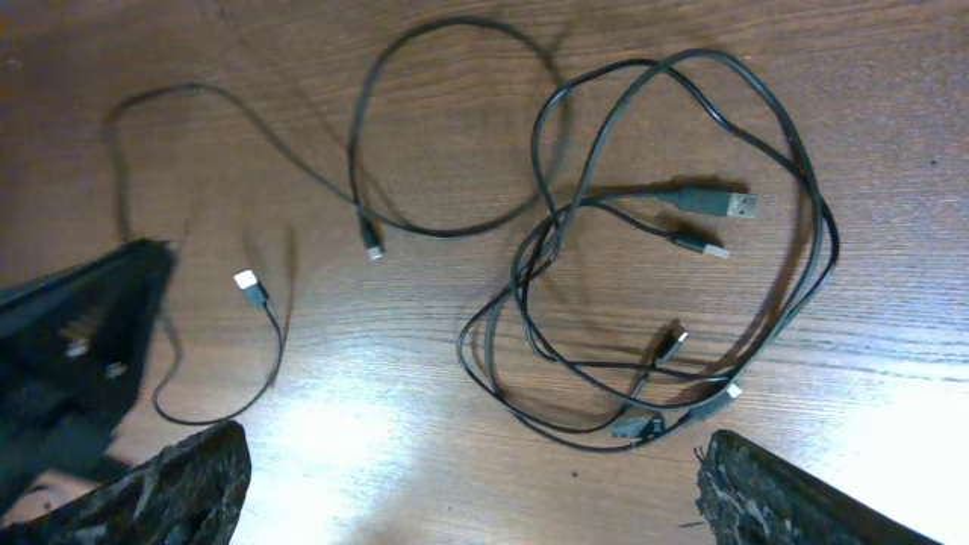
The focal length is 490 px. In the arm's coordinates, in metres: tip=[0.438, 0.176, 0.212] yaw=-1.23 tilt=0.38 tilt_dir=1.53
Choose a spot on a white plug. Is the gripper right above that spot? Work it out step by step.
White plug: at (247, 283)
Spot straight below the gripper: (609, 231)
Error right in the image ~ -0.284 m
Error up in the image ~ -0.066 m
Image right, in the arm's axes = (cos(yaw), sin(yaw)) = (cos(-1.23), sin(-1.23)) = (0.334, -0.942)
Image up, in the arm's axes = (-sin(yaw), cos(yaw)) = (0.942, 0.334)
Move = error right * image right + error up * image up = -0.284 * (0.334, -0.942) + (-0.066) * (0.942, 0.334) = (-0.157, 0.245) m
New position = tip + move = (0.438, 0.176) + (-0.157, 0.245) = (0.281, 0.421) m
Distance to move = sqrt((-0.157)**2 + 0.245**2) = 0.291 m
Lined up (within 0.02 m)? 0.291 >= 0.02, so no
